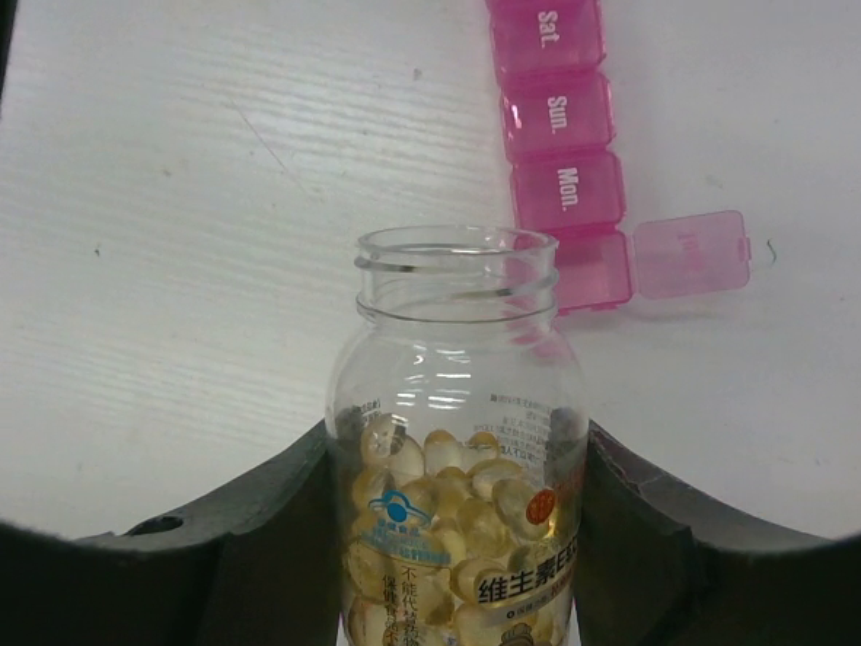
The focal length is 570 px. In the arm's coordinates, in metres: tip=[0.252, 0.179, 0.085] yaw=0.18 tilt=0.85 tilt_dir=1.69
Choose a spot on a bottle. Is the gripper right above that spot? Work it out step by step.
Bottle: at (458, 422)
Where the gripper would land: (459, 416)
Error right in the picture ≈ -0.005 m
Error up in the picture ≈ 0.007 m
Picture right, in the arm's axes = (cos(yaw), sin(yaw)) = (cos(0.18), sin(0.18)) = (0.984, 0.179)
Picture up, in the arm's axes = (-sin(yaw), cos(yaw)) = (-0.179, 0.984)
Move = error right × picture right + error up × picture up = -0.005 × (0.984, 0.179) + 0.007 × (-0.179, 0.984) = (-0.006, 0.006) m
Goal = tip + move = (0.252, 0.179) + (-0.006, 0.006) = (0.246, 0.185) m
Length of the move = √((-0.006)² + 0.006²) = 0.008 m
Lined up (within 0.02 m)? 0.008 < 0.02, so yes
